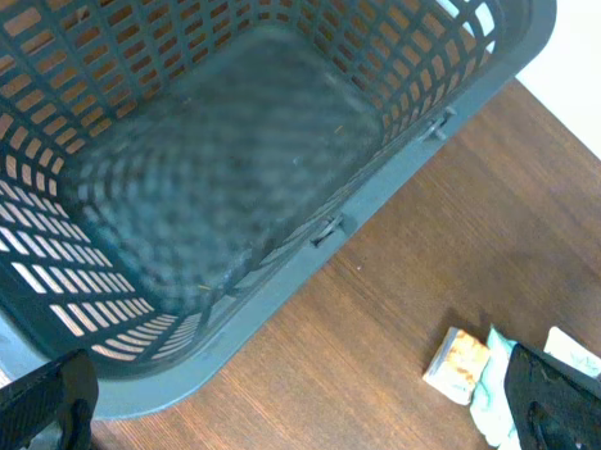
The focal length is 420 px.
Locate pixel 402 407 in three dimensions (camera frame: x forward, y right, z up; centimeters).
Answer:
(49.7, 12.2, -21.9)

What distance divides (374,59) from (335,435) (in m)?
0.44

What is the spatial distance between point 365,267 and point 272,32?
327 mm

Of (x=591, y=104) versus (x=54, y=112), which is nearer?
(x=54, y=112)

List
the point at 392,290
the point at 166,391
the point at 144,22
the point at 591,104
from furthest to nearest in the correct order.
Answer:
the point at 591,104 > the point at 392,290 > the point at 144,22 > the point at 166,391

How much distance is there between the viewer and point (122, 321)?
325mm

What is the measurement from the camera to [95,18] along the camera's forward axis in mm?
353

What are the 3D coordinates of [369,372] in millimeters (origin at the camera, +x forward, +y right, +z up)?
(500, 83, -178)

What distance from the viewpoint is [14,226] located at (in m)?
0.29

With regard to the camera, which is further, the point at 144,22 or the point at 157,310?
the point at 157,310

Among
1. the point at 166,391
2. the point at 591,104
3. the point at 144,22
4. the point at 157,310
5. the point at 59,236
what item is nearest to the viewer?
the point at 166,391

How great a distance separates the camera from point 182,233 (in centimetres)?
47.5

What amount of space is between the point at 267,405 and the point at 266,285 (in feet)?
1.02

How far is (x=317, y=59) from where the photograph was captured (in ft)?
1.78

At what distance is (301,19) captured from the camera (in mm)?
523

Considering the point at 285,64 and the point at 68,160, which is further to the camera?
the point at 285,64

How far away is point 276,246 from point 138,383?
289 millimetres

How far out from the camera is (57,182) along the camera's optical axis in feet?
1.48

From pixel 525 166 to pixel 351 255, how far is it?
0.977 feet

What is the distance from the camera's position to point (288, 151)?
0.51m

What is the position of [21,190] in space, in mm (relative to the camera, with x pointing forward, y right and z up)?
(373, -250, 31)

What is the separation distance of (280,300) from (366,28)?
1.178 feet

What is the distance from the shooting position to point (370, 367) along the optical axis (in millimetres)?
502
